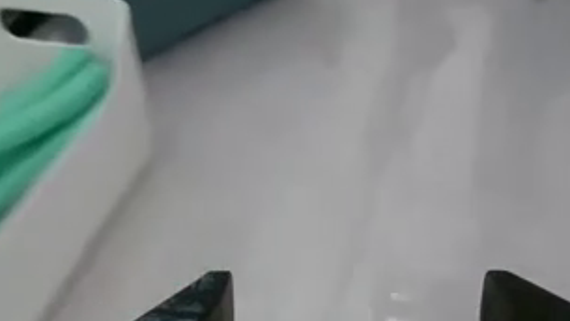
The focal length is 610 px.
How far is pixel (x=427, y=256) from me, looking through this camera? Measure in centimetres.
26.7
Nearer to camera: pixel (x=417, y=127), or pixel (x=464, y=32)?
pixel (x=417, y=127)
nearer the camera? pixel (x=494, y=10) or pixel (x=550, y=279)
pixel (x=550, y=279)
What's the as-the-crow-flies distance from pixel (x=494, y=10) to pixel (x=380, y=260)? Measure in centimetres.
21.7
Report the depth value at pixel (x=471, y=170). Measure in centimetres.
30.1
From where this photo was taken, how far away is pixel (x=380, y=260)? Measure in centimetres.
26.8
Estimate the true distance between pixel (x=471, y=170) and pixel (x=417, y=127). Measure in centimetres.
4.2
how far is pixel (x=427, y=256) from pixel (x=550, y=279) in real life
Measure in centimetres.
5.2
